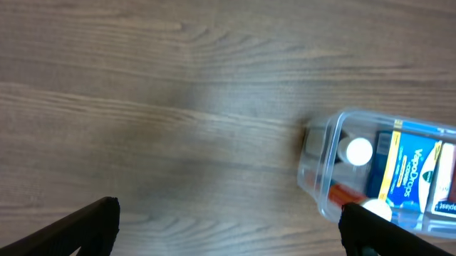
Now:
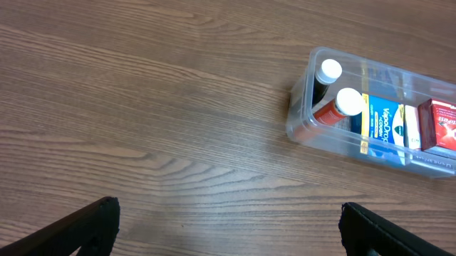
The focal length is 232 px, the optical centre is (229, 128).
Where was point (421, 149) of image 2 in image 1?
[448, 200]
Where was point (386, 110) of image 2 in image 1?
[418, 152]
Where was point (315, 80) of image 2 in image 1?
[337, 154]
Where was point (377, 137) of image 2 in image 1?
[400, 188]
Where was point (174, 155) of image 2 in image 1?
[178, 214]
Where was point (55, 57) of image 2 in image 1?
[23, 113]
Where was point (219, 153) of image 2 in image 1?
[224, 208]
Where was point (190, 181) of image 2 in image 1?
[196, 239]
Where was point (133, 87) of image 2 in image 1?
[121, 142]
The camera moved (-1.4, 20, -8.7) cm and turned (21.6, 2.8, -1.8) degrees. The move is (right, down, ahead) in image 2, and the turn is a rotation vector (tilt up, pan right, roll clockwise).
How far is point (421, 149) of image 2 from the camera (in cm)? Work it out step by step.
Match in image 1: (448, 200)
Lens distortion: small
Corrected for the turn = (448, 200) rotated by (-21.6, -2.8, 1.8) degrees = (469, 316)
Shift in y = 316 - 149 = 167 px
Pixels from centre = 316 - 128 = 188 px
Depth = (focal length · move down - pixels from centre · move ahead) / shift = (232 · 20 - 188 · (-8.7)) / 167 = (4640 - (-1635.6)) / 167 = 6275.6 / 167 = 37.6 cm
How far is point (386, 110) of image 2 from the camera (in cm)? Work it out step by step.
Match in image 1: (418, 152)
Lens distortion: small
Corrected for the turn = (418, 152) rotated by (-21.6, -2.8, 1.8) degrees = (419, 252)
Shift in y = 252 - 110 = 142 px
Pixels from centre = 252 - 128 = 124 px
Depth = (focal length · move down - pixels from centre · move ahead) / shift = (232 · 20 - 124 · (-8.7)) / 142 = (4640 - (-1078.8)) / 142 = 5718.8 / 142 = 40.3 cm
